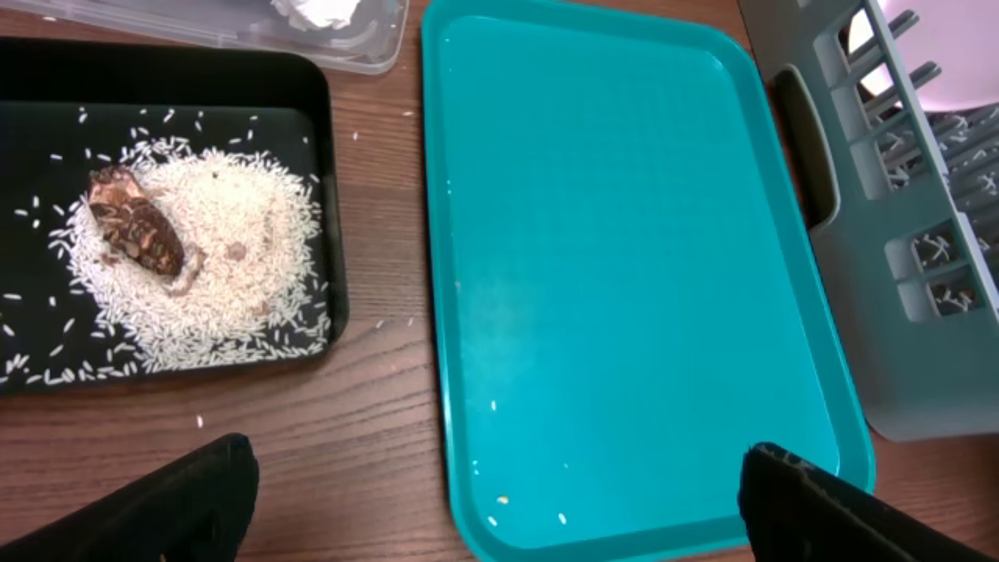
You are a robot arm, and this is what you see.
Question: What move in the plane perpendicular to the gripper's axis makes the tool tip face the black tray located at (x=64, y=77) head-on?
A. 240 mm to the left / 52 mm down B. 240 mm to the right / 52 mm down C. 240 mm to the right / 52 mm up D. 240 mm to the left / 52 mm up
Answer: D.

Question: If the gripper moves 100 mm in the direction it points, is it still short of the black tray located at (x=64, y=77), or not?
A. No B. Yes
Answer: B.

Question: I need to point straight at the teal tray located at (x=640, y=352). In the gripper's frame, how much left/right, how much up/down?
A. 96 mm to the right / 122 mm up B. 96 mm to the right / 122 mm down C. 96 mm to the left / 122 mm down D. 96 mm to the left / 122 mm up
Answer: B.

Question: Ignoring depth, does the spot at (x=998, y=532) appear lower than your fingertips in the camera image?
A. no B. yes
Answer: B.

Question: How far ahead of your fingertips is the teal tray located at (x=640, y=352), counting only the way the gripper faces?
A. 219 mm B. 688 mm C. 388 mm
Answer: A.

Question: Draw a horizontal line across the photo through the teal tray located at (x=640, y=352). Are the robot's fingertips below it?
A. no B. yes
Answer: B.

